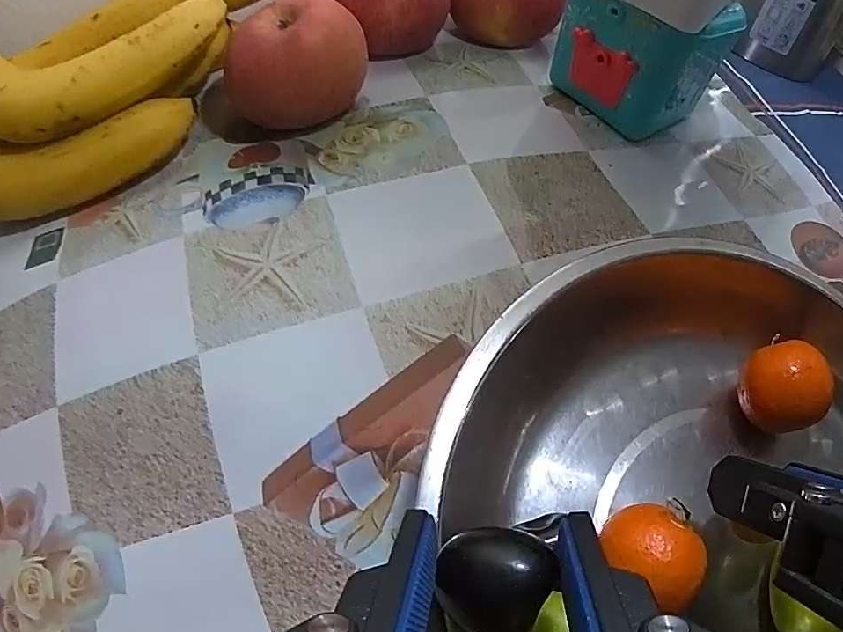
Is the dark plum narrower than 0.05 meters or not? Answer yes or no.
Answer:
Yes.
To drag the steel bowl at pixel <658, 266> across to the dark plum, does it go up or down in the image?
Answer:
Down.
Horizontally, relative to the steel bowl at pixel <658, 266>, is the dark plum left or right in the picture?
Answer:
Left.
